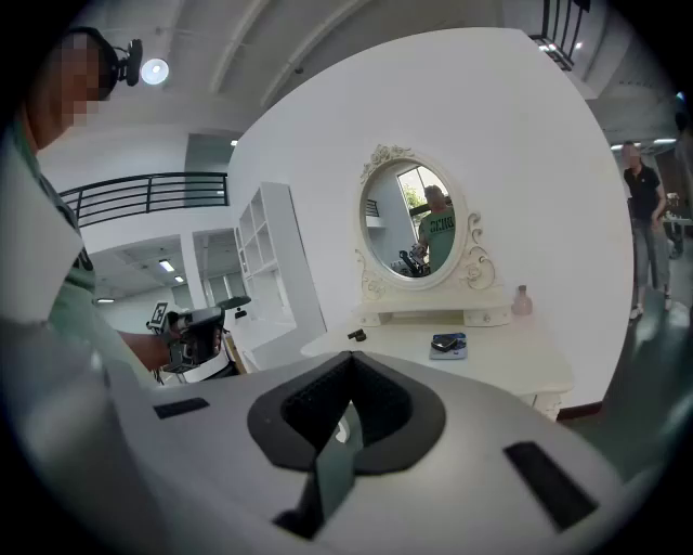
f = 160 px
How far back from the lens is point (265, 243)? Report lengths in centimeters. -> approx. 139.1 cm
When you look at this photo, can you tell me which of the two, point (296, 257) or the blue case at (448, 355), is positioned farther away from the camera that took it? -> point (296, 257)
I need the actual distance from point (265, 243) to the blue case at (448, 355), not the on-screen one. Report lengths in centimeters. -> approx. 153.0 cm
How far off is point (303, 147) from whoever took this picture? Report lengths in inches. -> approx. 44.0 in
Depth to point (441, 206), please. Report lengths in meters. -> approx. 0.648 m
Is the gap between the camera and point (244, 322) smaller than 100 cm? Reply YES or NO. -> NO
